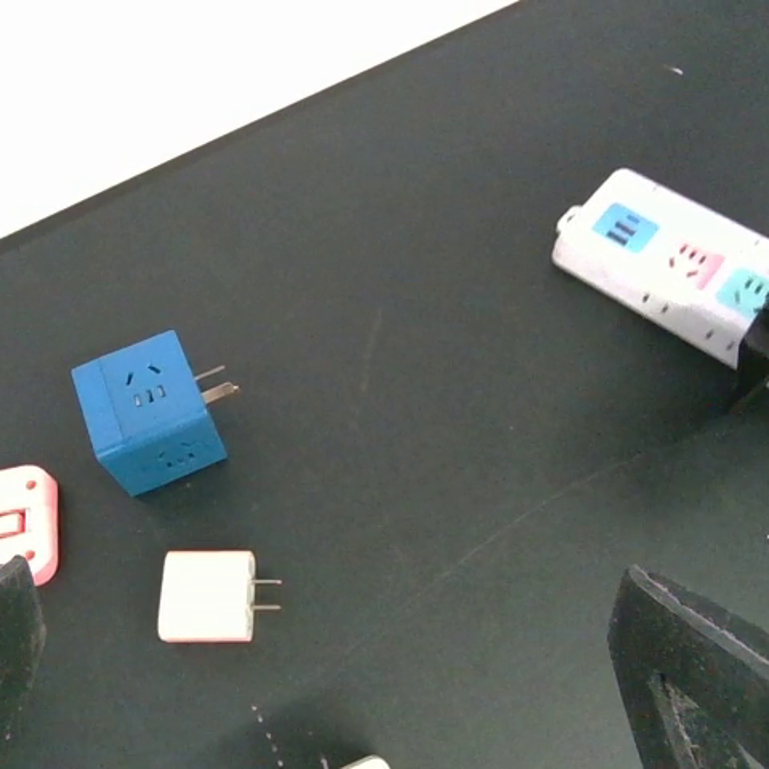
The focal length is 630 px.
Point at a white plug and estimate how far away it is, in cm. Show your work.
Location: (209, 591)
Opposite edges: (219, 551), (219, 641)
Size in the image = 641 - 551 = 90 px
True size ≈ 4.2 cm
Depth = focal length × true size / size in the image = 630 × 4.2 / 90 = 29.4 cm
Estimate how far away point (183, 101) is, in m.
0.476
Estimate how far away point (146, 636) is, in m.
0.320
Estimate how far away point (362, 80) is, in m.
0.528
